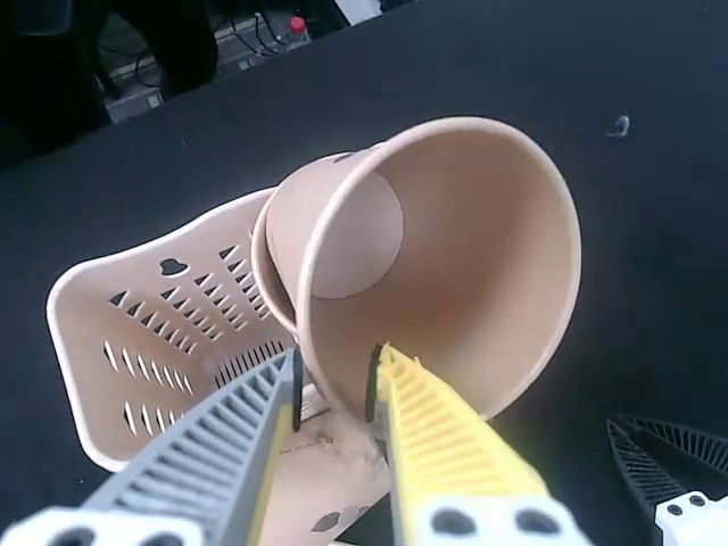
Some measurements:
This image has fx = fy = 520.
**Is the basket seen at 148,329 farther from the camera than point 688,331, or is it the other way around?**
point 688,331

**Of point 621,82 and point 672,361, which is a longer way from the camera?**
point 621,82

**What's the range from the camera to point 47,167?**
approximately 38.5 cm

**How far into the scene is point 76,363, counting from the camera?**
approximately 18.2 cm

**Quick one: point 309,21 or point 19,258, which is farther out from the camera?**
point 309,21

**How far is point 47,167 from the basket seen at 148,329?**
approximately 22.1 cm

